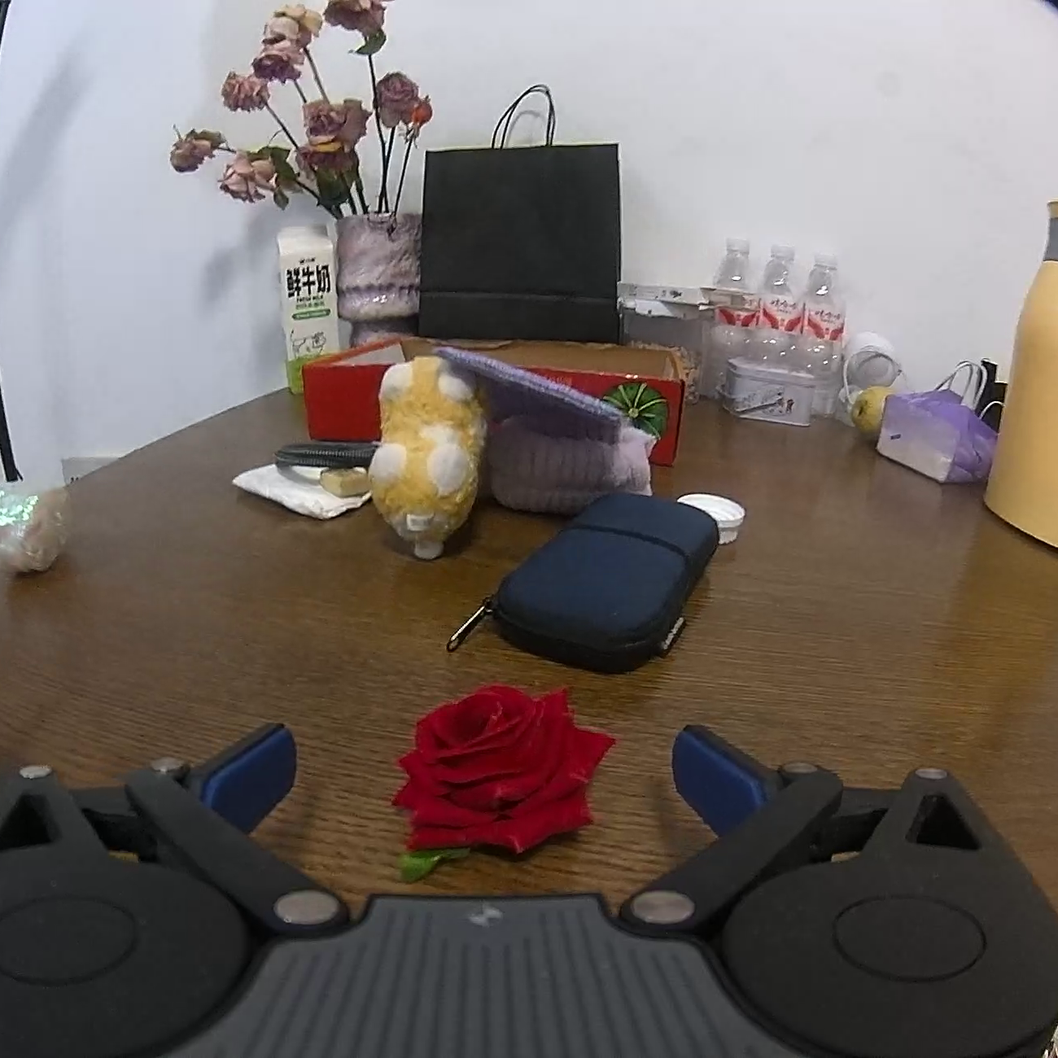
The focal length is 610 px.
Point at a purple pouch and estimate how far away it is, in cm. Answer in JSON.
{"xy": [931, 431], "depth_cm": 48.5}
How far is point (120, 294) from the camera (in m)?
0.95
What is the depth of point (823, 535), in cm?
35.6
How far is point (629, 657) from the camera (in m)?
0.23
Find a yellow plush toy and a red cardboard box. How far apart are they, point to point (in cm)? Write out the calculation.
Yellow plush toy: at (425, 468), depth ≈ 28.7 cm
Red cardboard box: at (641, 380), depth ≈ 44.0 cm
Gap across the image ≈ 18.1 cm
Depth gap = 44.0 − 28.7 = 15.3 cm
Straight-line distance = √(gap across the image² + depth gap²) = √(18.1² + 15.3²) = 23.7 cm
